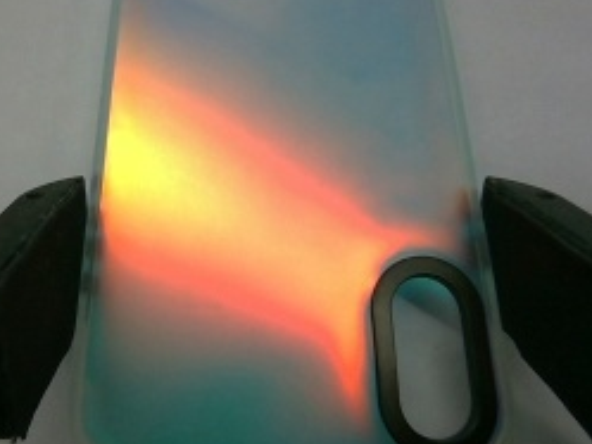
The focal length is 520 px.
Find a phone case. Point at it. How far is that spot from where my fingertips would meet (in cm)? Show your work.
Where the fingertips would meet: at (277, 205), depth ≈ 11.2 cm
Phone case: at (288, 267), depth ≈ 8.8 cm
Forward = object depth − fingertip depth = 8.8 − 11.2 = -2.4 cm
Right of the fingertips ≈ 0.0 cm
Down from the fingertips ≈ 0.9 cm
Straight-line distance = √(forward² + right² + down²) = √((-2.4)² + 0.0² + 0.9²) = 2.6 cm
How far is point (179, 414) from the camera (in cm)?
8.1
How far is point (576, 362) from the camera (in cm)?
6.6
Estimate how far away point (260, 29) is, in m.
0.13
